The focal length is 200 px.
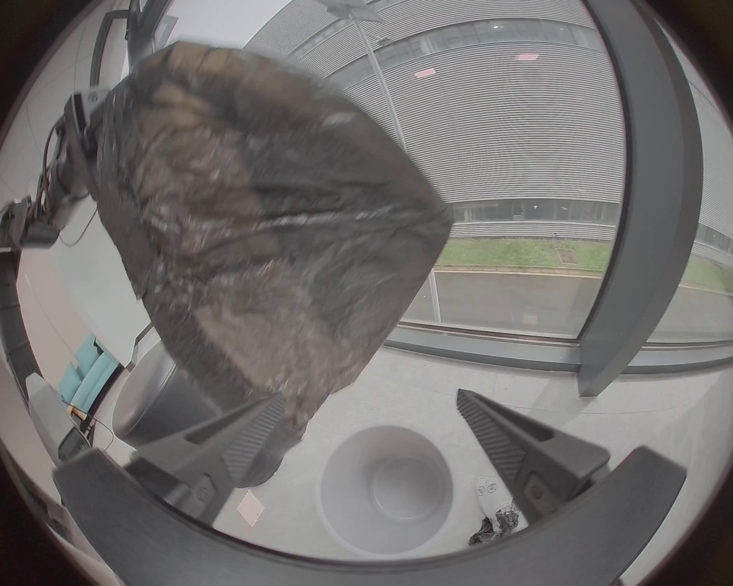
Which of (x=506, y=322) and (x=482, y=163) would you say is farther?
(x=506, y=322)

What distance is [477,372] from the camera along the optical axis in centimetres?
51.8

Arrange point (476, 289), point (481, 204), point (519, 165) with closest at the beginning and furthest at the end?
point (519, 165) < point (481, 204) < point (476, 289)

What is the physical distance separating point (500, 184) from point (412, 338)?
20.15 inches

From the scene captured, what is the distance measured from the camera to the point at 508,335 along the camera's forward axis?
1.696ft

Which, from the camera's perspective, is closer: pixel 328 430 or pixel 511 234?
pixel 511 234

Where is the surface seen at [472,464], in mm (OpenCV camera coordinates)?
(255, 407, 345)

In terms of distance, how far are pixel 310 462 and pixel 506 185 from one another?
2.814ft

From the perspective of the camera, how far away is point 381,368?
0.65 m

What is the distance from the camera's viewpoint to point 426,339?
24.76 inches

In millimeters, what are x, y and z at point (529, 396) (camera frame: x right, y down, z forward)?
(441, 277, 399)

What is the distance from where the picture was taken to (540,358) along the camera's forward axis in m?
0.43

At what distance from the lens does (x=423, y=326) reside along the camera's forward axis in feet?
2.19

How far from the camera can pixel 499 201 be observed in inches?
13.07

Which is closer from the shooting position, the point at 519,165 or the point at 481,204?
the point at 519,165

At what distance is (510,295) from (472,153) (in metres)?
0.36

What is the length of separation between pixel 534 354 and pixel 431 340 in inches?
12.58

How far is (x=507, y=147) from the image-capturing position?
0.851ft

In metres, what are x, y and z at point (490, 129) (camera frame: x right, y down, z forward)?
(0.223, -0.295, 0.253)

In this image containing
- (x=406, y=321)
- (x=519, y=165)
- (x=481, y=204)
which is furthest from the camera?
(x=406, y=321)

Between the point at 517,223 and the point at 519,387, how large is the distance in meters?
0.43

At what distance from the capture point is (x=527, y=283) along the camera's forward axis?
41.0cm

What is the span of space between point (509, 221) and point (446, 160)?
183 mm
